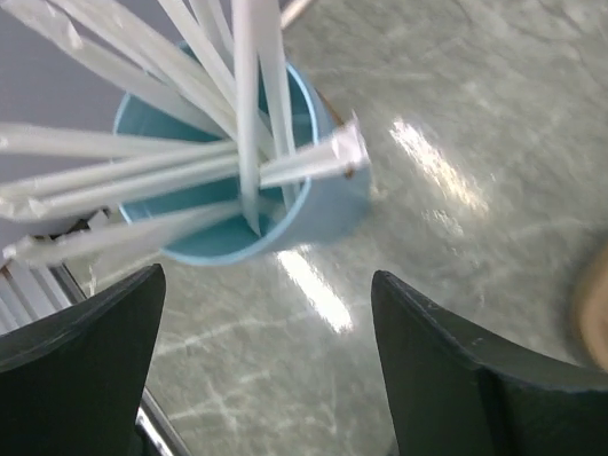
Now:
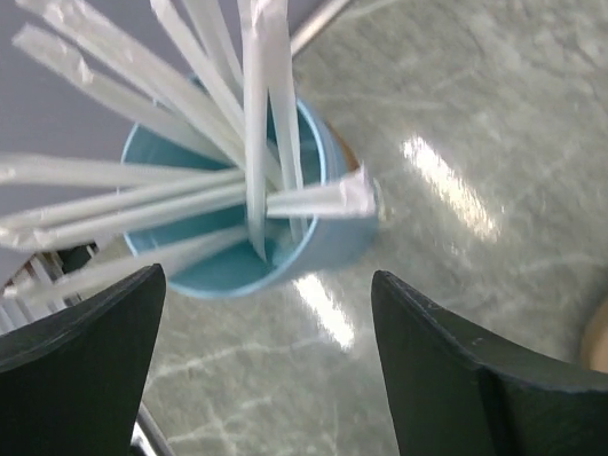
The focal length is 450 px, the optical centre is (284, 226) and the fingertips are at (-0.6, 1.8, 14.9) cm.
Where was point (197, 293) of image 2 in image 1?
[190, 259]
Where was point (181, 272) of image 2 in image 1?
[175, 241]
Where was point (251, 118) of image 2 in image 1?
[242, 85]
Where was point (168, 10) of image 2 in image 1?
out of view
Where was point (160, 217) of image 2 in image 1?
[154, 188]
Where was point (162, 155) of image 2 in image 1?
[154, 126]
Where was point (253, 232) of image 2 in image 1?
[247, 206]
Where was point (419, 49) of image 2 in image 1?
[407, 20]
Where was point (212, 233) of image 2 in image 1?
[206, 205]
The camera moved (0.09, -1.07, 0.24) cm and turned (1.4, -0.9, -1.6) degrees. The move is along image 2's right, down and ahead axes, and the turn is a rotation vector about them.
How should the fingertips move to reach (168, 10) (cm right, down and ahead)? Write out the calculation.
Same point in image 1: out of view, so can't triangulate
Depth by eye: about 16.7 cm
Right of the camera = (x - centre x) * depth / focal length = (168 - 284) * 16.7 / 450 = -4.3 cm
Down from the camera = (y - centre y) * depth / focal length = (10 - 226) * 16.7 / 450 = -8.0 cm
From the fingertips = (right, down, depth) - fingertips = (-4.3, -8.0, 16.7) - (-0.6, 1.8, 14.9) = (-3.7, -9.8, 1.8) cm
Between the fingers? no
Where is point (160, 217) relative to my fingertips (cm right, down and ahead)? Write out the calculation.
Same point in image 1: (154, 188)
Lens distortion: small
With the camera's turn undone = (154, 188) rotated by (-1.4, 0.9, 1.6) degrees = (163, 196)
Shift in y = 196 - 217 = -21 px
Pixels from centre = 196 - 226 = -30 px
Depth = (focal length * move down - pixels from centre * move ahead) / shift = (450 * (-1.07) - (-30) * 0.24) / (-21) = (-481.5 - (-7.2)) / (-21) = -474.3 / (-21) = 22.6 cm
Right of the camera = (x - centre x) * depth / focal length = (160 - 284) * 22.6 / 450 = -6.2 cm
Down from the camera = (y - centre y) * depth / focal length = (217 - 226) * 22.6 / 450 = -0.5 cm
From the fingertips = (right, down, depth) - fingertips = (-6.2, -0.5, 22.6) - (-0.6, 1.8, 14.9) = (-5.6, -2.3, 7.7) cm
Between the fingers? no
